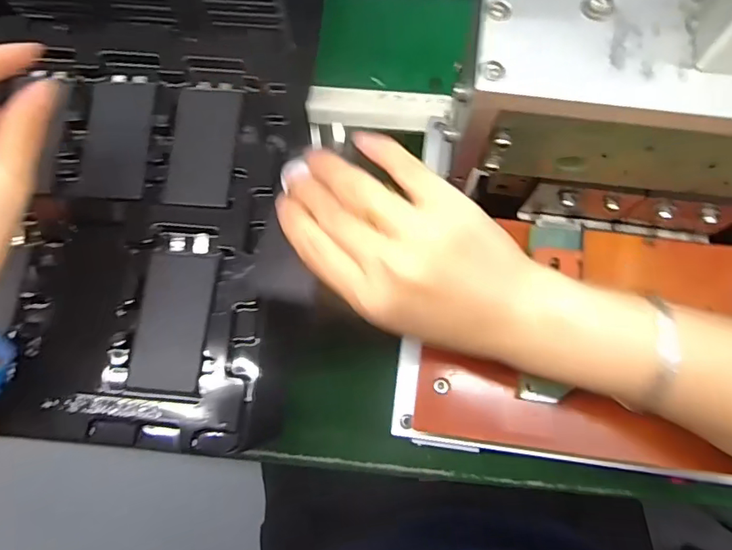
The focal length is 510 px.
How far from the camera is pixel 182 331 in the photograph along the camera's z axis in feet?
1.021

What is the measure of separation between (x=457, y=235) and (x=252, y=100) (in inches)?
7.72

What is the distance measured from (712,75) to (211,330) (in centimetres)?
27.8

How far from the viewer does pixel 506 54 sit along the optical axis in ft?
0.706

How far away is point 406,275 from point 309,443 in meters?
0.242

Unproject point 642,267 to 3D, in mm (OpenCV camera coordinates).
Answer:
(174, -5, 324)

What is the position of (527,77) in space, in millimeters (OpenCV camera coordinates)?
(67, -81, 212)

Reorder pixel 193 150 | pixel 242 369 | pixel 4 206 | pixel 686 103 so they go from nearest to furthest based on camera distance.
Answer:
pixel 686 103 < pixel 4 206 < pixel 242 369 < pixel 193 150

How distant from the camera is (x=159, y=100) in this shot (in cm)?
35.1

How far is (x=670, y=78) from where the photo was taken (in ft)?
0.688

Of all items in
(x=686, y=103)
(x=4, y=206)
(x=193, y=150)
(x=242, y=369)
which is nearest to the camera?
(x=686, y=103)

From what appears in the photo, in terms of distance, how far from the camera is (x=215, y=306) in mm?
316

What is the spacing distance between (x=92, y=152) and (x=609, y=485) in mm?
451

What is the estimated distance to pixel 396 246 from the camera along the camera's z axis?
221 mm

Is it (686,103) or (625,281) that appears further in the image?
(625,281)

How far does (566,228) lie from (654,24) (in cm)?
13.4

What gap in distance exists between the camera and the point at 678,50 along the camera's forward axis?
21.4cm

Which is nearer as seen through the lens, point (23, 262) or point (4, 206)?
point (4, 206)

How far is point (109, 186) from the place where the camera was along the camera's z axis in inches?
13.33

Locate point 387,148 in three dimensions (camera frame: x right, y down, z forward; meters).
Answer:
(0.010, -0.058, 0.238)

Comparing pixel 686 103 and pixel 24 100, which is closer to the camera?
pixel 686 103

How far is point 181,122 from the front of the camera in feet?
1.129
